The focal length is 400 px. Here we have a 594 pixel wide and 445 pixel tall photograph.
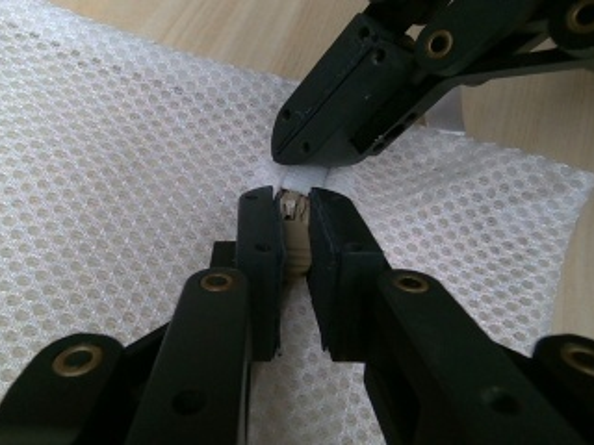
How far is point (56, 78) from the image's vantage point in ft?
0.387

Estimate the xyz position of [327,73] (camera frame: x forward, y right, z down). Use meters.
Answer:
(0.095, 0.007, -0.035)

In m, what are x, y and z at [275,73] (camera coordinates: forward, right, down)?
(0.132, -0.007, -0.049)

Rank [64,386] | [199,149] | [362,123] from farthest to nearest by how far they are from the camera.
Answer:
[199,149]
[362,123]
[64,386]

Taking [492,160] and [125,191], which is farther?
[492,160]

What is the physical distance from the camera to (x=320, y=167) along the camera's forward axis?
121 mm

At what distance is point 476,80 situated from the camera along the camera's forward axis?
0.084 m

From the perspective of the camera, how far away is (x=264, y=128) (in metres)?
0.125

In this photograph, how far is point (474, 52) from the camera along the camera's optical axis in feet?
0.250

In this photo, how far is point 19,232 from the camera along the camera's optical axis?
103 millimetres

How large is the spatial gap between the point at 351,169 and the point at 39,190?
90mm

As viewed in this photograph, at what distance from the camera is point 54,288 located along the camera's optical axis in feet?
0.328

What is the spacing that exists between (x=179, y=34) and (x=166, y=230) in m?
0.068

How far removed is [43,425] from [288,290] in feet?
0.221

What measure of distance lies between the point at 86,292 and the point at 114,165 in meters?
0.037

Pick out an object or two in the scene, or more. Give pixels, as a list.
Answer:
- white mesh bag (58, 186)

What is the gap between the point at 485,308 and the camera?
119 mm

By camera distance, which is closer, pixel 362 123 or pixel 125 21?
pixel 362 123
